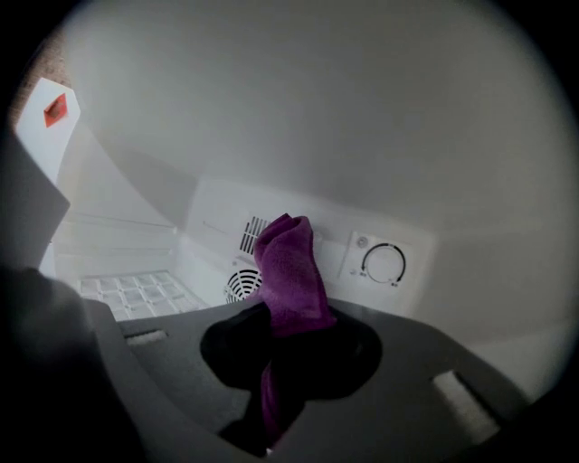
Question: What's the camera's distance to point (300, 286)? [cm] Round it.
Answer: Close to 8 cm.

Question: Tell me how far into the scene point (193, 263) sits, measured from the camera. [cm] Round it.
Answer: Its depth is about 19 cm.

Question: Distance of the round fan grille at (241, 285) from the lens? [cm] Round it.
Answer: I'd say 15 cm.

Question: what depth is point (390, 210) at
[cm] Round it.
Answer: Its depth is about 12 cm.

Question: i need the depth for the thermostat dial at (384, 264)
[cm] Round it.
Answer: 12 cm.

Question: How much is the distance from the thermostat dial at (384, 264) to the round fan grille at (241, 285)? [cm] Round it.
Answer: Roughly 16 cm.

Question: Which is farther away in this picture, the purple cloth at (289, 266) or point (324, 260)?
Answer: Point (324, 260) is further.

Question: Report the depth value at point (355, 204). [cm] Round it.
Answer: The camera is 13 cm from point (355, 204).

